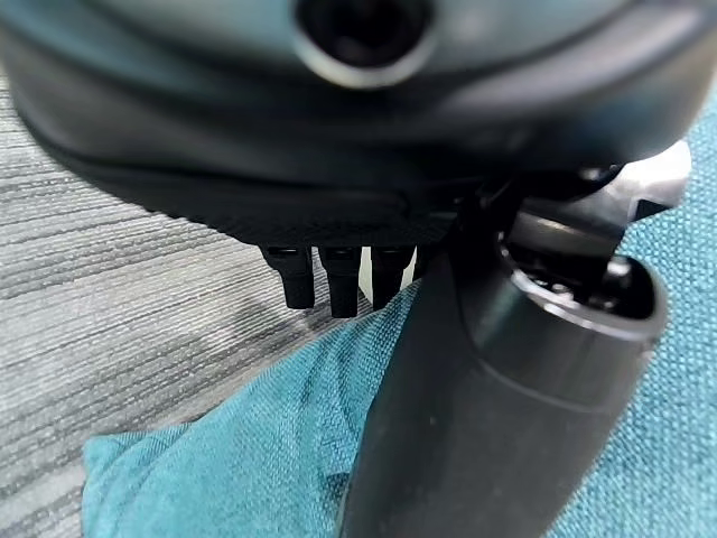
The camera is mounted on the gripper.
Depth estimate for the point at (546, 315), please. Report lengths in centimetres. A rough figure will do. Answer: Close to 5cm.
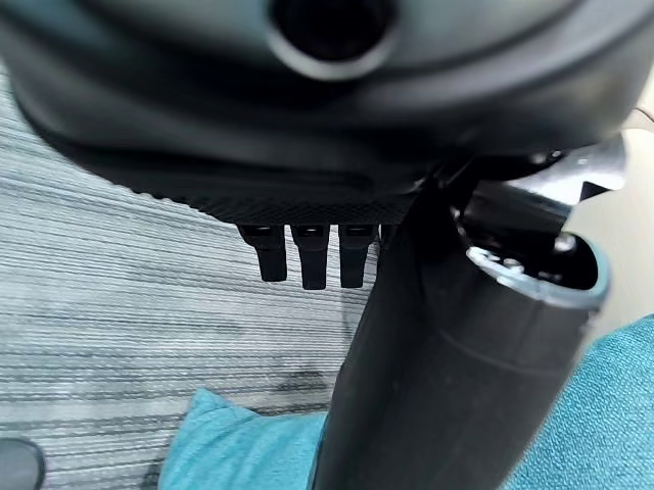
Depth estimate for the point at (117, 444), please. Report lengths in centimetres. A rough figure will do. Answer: Close to 32cm.
